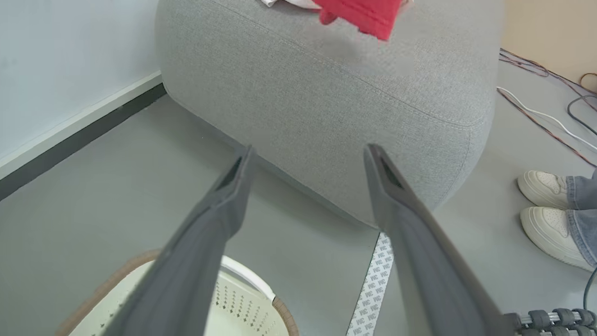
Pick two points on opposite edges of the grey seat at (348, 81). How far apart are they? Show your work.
Actual span ≈ 56.5 cm
Edges: (163, 79), (494, 83)
Apparent span = sqrt((494 - 163)^2 + (83 - 79)^2) = 331 px
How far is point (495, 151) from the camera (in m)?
0.803
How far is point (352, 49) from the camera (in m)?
0.376
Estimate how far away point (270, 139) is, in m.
0.460
